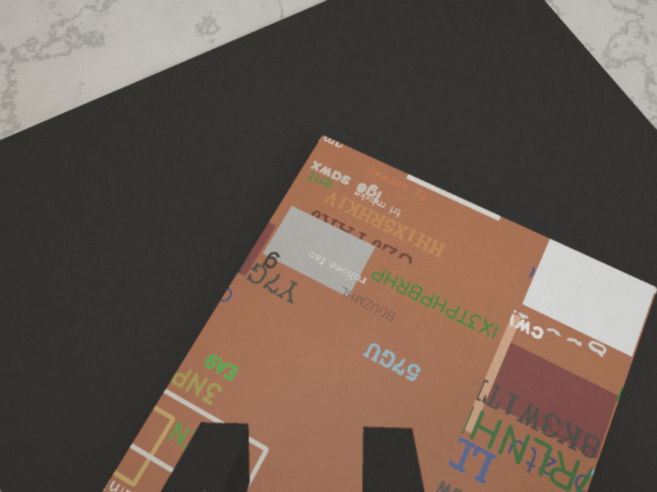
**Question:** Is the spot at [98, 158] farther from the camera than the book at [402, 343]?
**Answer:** yes

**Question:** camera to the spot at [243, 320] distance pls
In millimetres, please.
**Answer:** 238 millimetres

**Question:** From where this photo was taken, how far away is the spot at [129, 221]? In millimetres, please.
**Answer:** 265 millimetres

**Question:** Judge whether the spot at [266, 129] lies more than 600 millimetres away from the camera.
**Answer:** no

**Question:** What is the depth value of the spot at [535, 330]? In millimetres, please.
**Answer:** 235 millimetres

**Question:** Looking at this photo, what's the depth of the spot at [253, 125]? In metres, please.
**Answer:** 0.28 metres

